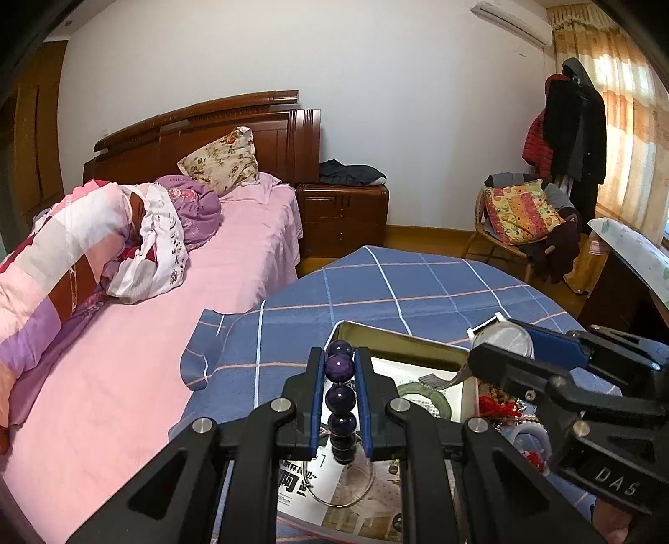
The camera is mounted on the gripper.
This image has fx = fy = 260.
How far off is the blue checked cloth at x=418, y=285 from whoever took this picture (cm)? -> 38.7
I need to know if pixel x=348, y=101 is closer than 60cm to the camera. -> No
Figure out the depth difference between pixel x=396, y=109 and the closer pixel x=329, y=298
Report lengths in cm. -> 106.9
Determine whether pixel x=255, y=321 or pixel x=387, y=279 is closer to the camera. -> pixel x=255, y=321
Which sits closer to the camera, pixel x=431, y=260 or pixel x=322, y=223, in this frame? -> pixel x=431, y=260
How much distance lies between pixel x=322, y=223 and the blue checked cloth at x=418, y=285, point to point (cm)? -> 118.0
